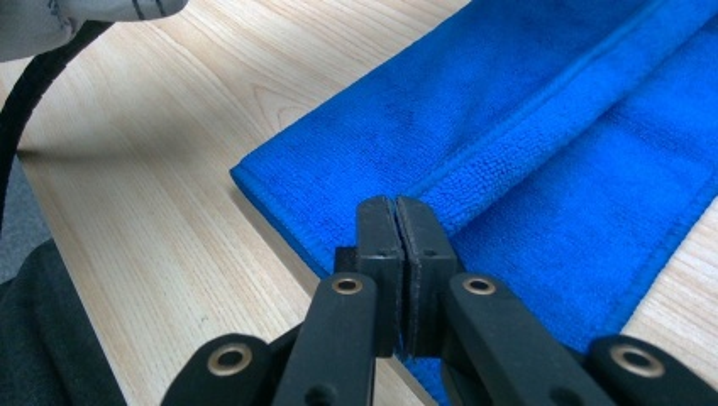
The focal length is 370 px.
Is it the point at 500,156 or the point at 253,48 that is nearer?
the point at 500,156

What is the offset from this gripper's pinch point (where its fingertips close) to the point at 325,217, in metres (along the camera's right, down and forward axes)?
(-0.022, 0.000, 0.041)

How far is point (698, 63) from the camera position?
0.19m

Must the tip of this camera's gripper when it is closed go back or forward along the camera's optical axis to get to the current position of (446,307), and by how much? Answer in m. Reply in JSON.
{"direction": "back", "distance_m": 0.043}

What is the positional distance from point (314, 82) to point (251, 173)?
0.08 meters

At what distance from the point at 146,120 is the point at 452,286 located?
21.5 cm

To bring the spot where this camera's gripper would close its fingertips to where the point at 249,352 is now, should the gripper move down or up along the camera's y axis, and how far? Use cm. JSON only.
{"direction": "down", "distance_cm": 1.7}

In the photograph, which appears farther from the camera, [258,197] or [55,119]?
[55,119]

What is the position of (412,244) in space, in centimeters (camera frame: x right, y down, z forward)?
(1.2, 0.9, 8.3)

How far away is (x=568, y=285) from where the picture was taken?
4.84 inches

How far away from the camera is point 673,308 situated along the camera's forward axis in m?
0.13

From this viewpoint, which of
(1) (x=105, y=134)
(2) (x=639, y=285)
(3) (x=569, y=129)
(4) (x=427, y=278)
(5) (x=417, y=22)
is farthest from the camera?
(5) (x=417, y=22)

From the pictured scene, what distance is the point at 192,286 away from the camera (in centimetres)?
15.5

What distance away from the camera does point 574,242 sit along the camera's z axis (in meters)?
0.14

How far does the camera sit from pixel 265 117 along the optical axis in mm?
207

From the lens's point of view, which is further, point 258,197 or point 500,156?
point 258,197

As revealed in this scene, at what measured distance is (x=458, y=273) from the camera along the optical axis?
77 millimetres

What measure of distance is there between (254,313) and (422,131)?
4.46 inches

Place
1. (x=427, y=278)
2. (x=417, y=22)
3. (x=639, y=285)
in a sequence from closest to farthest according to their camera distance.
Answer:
1. (x=427, y=278)
2. (x=639, y=285)
3. (x=417, y=22)

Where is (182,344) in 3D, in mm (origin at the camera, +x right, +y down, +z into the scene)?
(-69, 55, 143)

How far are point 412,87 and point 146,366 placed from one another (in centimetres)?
17.7

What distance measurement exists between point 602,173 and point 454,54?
0.10 m

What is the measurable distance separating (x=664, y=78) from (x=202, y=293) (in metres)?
0.24

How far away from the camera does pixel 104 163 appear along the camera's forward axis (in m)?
0.20

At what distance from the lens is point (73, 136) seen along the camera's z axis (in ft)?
0.71

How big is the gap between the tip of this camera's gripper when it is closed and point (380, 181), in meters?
0.06

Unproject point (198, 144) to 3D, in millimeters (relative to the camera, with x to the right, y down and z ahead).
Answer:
(-87, -32, 201)
